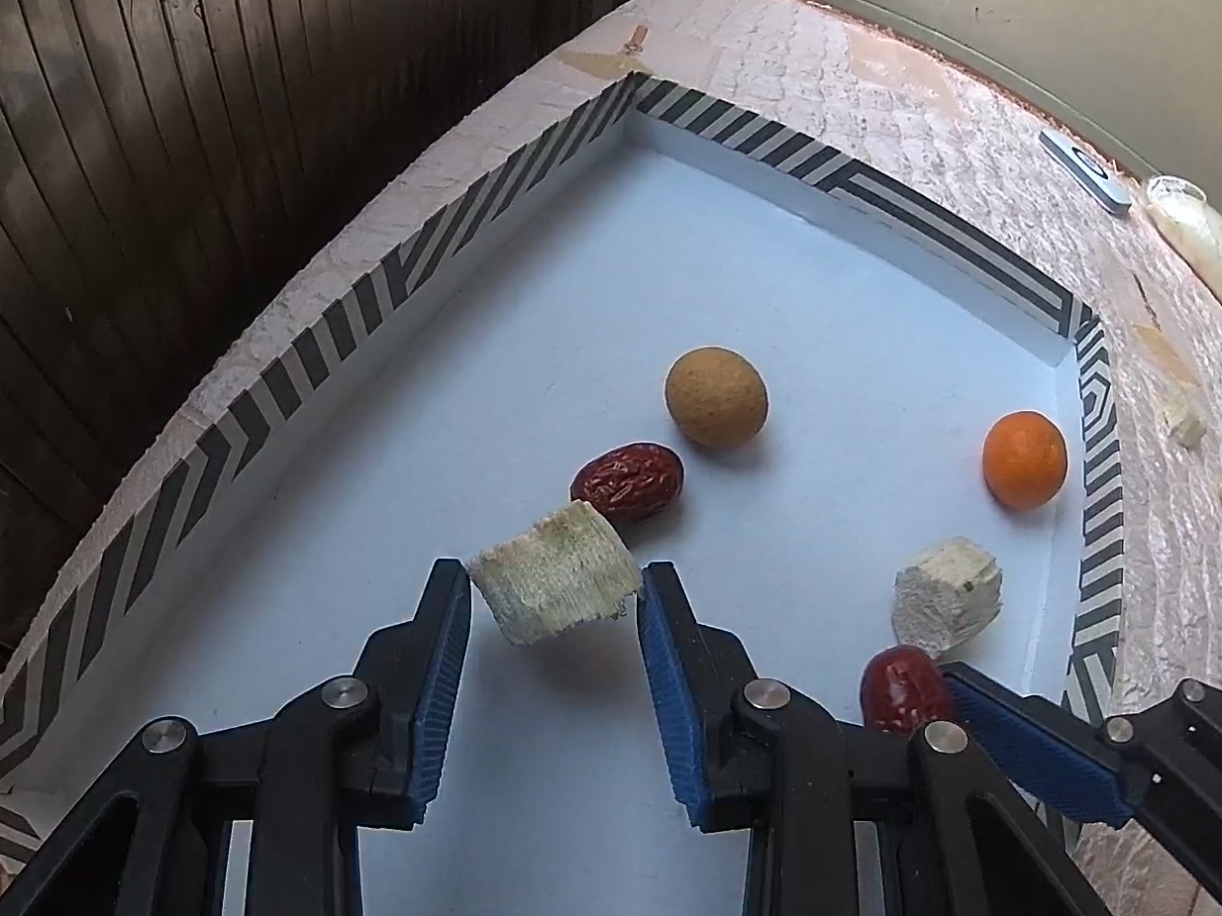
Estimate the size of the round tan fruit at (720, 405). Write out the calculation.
Real size ≈ 2.7 cm
Opposite edges: (693, 351), (739, 443)
Size in pixels = √((739 - 693)² + (443 - 351)²) = 103 px
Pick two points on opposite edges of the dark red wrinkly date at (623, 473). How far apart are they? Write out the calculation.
Real size ≈ 1.8 cm
Opposite edges: (611, 450), (645, 517)
Size in pixels = √((645 - 611)² + (517 - 450)²) = 75 px
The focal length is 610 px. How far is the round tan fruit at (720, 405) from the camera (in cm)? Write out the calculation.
Distance = focal length · real size / size in pixels = 610 · 2.7 / 103 = 16.0 cm
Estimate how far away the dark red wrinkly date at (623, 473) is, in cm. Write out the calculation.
Distance = focal length · real size / size in pixels = 610 · 1.8 / 75 = 14.6 cm
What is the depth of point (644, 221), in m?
0.218
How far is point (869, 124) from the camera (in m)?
0.300
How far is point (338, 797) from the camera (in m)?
0.060
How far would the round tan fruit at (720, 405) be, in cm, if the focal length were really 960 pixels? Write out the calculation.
Distance = focal length · real size / size in pixels = 960 · 2.7 / 103 = 25.2 cm
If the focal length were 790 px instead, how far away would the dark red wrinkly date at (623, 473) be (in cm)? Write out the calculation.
Distance = focal length · real size / size in pixels = 790 · 1.8 / 75 = 19.0 cm
